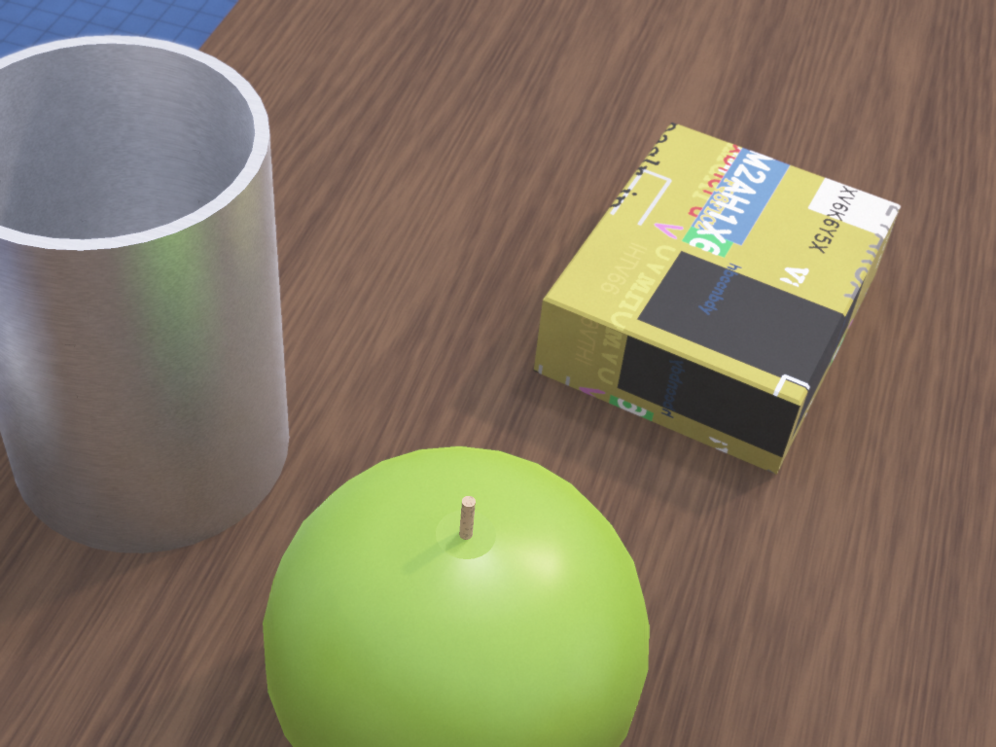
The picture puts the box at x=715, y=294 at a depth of 375 mm.
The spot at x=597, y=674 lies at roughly 264 mm from the camera.
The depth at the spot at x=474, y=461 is 283 mm.
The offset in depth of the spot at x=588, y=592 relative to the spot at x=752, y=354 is -95 mm.
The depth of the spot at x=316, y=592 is 266 mm.
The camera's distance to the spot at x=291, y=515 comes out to 354 mm.
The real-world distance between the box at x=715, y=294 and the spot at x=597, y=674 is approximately 141 mm.
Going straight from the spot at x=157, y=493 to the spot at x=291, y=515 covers 39 mm.
